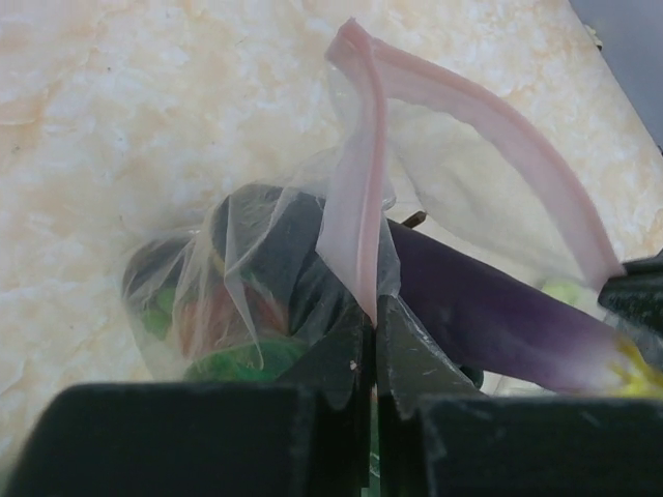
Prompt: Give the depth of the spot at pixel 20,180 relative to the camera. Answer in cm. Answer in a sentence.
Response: The depth of the spot at pixel 20,180 is 33.0 centimetres.

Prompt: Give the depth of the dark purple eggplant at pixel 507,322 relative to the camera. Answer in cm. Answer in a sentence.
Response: The depth of the dark purple eggplant at pixel 507,322 is 15.8 centimetres.

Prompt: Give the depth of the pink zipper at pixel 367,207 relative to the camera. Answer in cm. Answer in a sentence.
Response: The depth of the pink zipper at pixel 367,207 is 12.6 centimetres.

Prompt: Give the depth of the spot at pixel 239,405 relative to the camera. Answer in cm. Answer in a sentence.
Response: The depth of the spot at pixel 239,405 is 3.3 centimetres.

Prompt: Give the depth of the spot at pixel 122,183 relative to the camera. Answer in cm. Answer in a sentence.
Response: The depth of the spot at pixel 122,183 is 34.7 centimetres.

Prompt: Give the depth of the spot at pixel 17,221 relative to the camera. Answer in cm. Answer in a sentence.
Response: The depth of the spot at pixel 17,221 is 32.7 centimetres.

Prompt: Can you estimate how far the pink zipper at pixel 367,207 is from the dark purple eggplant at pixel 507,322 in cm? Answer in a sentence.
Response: Going straight from the dark purple eggplant at pixel 507,322 to the pink zipper at pixel 367,207 covers 7.3 centimetres.

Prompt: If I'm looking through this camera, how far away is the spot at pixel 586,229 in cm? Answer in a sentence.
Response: The spot at pixel 586,229 has a depth from the camera of 14.5 centimetres.

